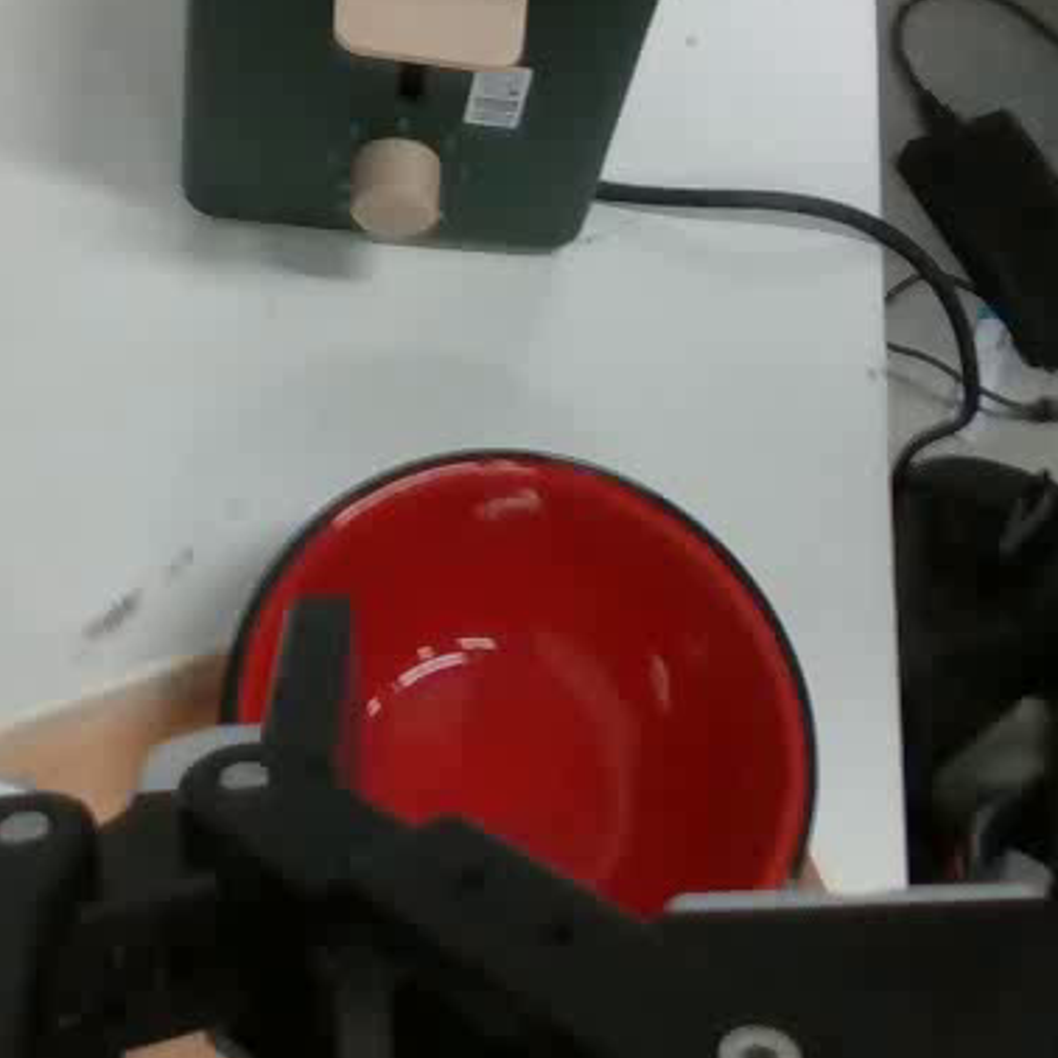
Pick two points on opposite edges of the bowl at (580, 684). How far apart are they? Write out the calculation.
Real span ≈ 15.2 cm
Edges: (284, 557), (814, 770)
Span in pixels = √((814 - 284)² + (770 - 557)²) = 571 px
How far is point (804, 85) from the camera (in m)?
0.63
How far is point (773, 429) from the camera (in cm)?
56.3
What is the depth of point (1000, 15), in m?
1.41
